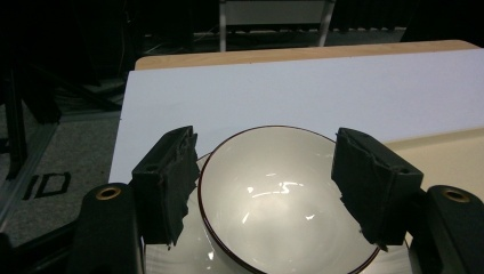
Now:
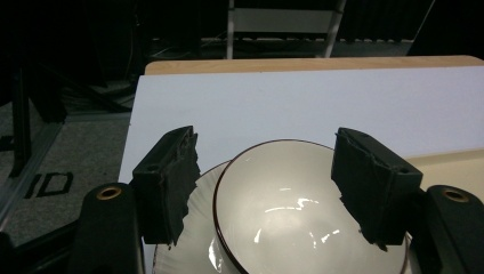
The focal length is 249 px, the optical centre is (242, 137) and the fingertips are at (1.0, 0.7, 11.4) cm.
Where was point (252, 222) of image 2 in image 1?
[239, 208]
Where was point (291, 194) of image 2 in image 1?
[279, 179]
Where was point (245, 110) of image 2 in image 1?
[236, 100]
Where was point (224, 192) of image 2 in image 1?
[209, 179]
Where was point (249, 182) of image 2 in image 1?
[236, 168]
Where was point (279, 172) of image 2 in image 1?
[265, 158]
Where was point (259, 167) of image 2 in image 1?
[246, 153]
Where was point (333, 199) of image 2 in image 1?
[321, 182]
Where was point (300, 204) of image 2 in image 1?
[287, 188]
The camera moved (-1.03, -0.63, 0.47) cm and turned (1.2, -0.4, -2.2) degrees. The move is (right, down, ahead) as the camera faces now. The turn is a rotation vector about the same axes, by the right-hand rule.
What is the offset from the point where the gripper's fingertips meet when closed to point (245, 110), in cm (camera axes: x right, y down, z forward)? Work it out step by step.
Same point in image 1: (236, 100)
Lens distortion: small
With the camera's turn undone = (236, 100) rotated by (-1.2, 0.4, 2.2) degrees = (239, 105)
Shift in x = 239 − 245 = -6 px, too small to triangulate
Depth by eye ≈ 34.3 cm
Right of the camera = (x − centre x) × depth / focal length = (245 − 242) × 34.3 / 249 = 0.4 cm
Down from the camera = (y − centre y) × depth / focal length = (110 − 137) × 34.3 / 249 = -3.7 cm
Offset = (right, down, depth) − fingertips = (0.4, -3.7, 34.3) − (1.0, 0.7, 11.4) = (-0.6, -4.4, 22.9) cm
Between the fingers? no
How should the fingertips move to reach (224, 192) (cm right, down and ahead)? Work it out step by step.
Same point in image 1: (209, 179)
Lens distortion: small
With the camera's turn undone = (209, 179) rotated by (-1.2, 0.4, 2.2) degrees = (209, 183)
Shift in x = 209 − 224 = -15 px
Pixels from centre = 209 − 242 = -33 px
Depth = (focal length × move right − pixels from centre × move ahead) / shift = (249 × (-1.03) − (-33) × 0.47) / (-15) = (-256.47 − (-15.51)) / (-15) = -240.96 / (-15) = 16.1 cm
Right of the camera = (x − centre x) × depth / focal length = (224 − 242) × 16.1 / 249 = -1.2 cm
Down from the camera = (y − centre y) × depth / focal length = (192 − 137) × 16.1 / 249 = 3.6 cm
Offset = (right, down, depth) − fingertips = (-1.2, 3.6, 16.1) − (1.0, 0.7, 11.4) = (-2.2, 2.9, 4.7) cm
Between the fingers? no
